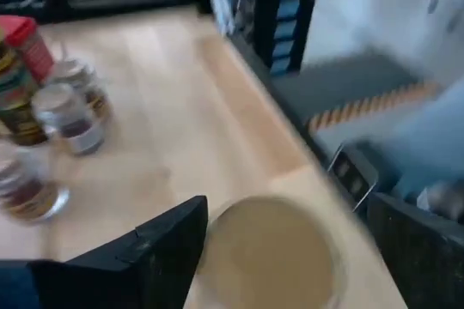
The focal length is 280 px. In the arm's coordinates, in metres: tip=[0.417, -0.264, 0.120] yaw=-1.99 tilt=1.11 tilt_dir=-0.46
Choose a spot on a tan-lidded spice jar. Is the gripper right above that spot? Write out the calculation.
Tan-lidded spice jar: pixel (72, 72)
Spot straight below the gripper: (262, 300)
Gap right in the picture ≈ -0.181 m
Gap up in the picture ≈ 0.170 m
Picture right, in the arm's axes = (cos(yaw), sin(yaw)) = (cos(-1.99), sin(-1.99)) = (-0.407, -0.913)
Picture up, in the arm's axes = (-sin(yaw), cos(yaw)) = (0.913, -0.407)
Move = gap right · picture right + gap up · picture up = -0.181 · (-0.407, -0.913) + 0.170 · (0.913, -0.407) = (0.229, 0.096) m
Goal = tip + move = (0.417, -0.264) + (0.229, 0.096) = (0.646, -0.168) m
Length of the move = √(0.229² + 0.096²) = 0.248 m
Lined up (within 0.02 m)? 0.248 ≥ 0.02, so no
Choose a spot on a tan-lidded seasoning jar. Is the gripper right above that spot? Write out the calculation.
Tan-lidded seasoning jar: pixel (63, 112)
Spot straight below the gripper: (262, 300)
Gap right in the picture ≈ -0.171 m
Gap up in the picture ≈ 0.124 m
Picture right, in the arm's axes = (cos(yaw), sin(yaw)) = (cos(-1.99), sin(-1.99)) = (-0.407, -0.913)
Picture up, in the arm's axes = (-sin(yaw), cos(yaw)) = (0.913, -0.407)
Move = gap right · picture right + gap up · picture up = -0.171 · (-0.407, -0.913) + 0.124 · (0.913, -0.407) = (0.183, 0.106) m
Goal = tip + move = (0.417, -0.264) + (0.183, 0.106) = (0.600, -0.158) m
Length of the move = √(0.183² + 0.106²) = 0.211 m
Lined up (within 0.02 m)? 0.211 ≥ 0.02, so no
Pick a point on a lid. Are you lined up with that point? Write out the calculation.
Lid: pixel (2, 162)
Spot straight below the gripper: (262, 300)
Gap right in the picture ≈ -0.182 m
Gap up in the picture ≈ 0.064 m
Picture right, in the arm's axes = (cos(yaw), sin(yaw)) = (cos(-1.99), sin(-1.99)) = (-0.407, -0.913)
Picture up, in the arm's axes = (-sin(yaw), cos(yaw)) = (0.913, -0.407)
Move = gap right · picture right + gap up · picture up = -0.182 · (-0.407, -0.913) + 0.064 · (0.913, -0.407) = (0.133, 0.140) m
Goal = tip + move = (0.417, -0.264) + (0.133, 0.140) = (0.550, -0.124) m
Length of the move = √(0.133² + 0.140²) = 0.193 m
Lined up (within 0.02 m)? 0.193 ≥ 0.02, so no
